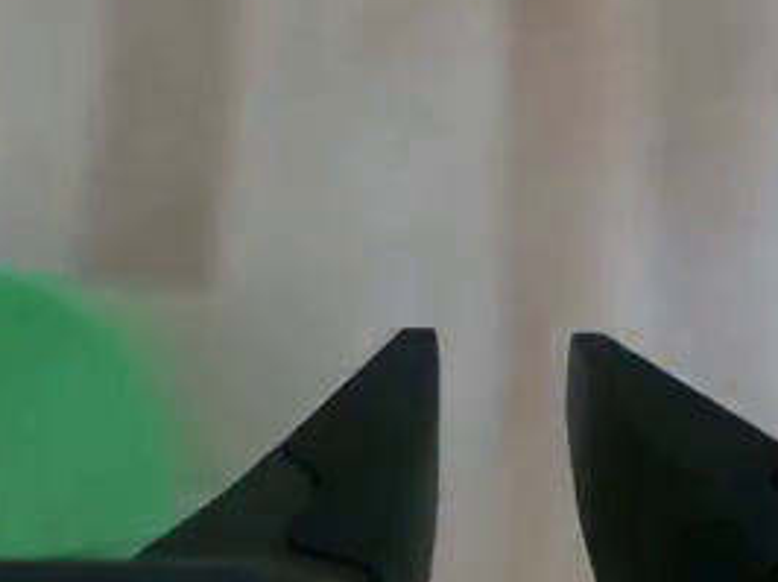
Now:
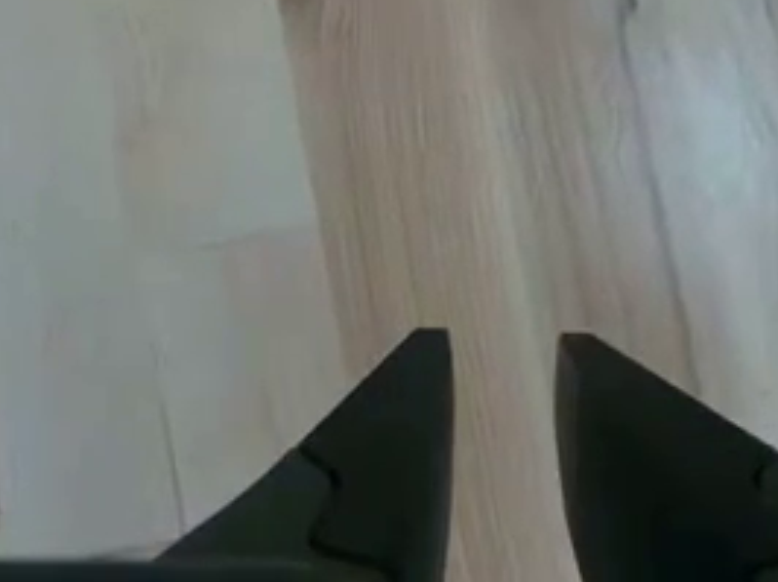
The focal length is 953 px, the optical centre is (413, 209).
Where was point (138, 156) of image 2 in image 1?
[382, 57]
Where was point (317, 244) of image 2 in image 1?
[493, 147]
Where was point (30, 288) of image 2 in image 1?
[280, 127]
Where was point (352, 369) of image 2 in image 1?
[497, 239]
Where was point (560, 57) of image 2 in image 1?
[689, 65]
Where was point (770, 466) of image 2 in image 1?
on the gripper
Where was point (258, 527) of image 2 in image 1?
on the gripper
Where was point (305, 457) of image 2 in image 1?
on the gripper
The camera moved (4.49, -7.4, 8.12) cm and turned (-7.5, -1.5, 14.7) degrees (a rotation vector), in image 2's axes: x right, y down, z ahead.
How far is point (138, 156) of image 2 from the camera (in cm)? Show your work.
In image 1: (382, 57)
Lens distortion: small
Without the rotation = (382, 57) rotated by (7.5, 1.5, -14.7) degrees = (351, -63)
Shift in y = -63 - 156 = -219 px
Pixels from centre = -63 - 209 = -272 px
Depth = (focal length * move down - pixels from centre * move ahead) / shift = (953 * (-7.4) - (-272) * 8.12) / (-219) = (-7052.2 - (-2208.64)) / (-219) = -4843.56 / (-219) = 22.1 cm
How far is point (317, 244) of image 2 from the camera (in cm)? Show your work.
In image 1: (493, 147)
Lens distortion: small
Without the rotation = (493, 147) rotated by (7.5, 1.5, -14.7) degrees = (485, -1)
Shift in y = -1 - 244 = -245 px
Pixels from centre = -1 - 209 = -210 px
Depth = (focal length * move down - pixels from centre * move ahead) / shift = (953 * (-7.4) - (-210) * 8.12) / (-245) = (-7052.2 - (-1705.2)) / (-245) = -5347 / (-245) = 21.8 cm
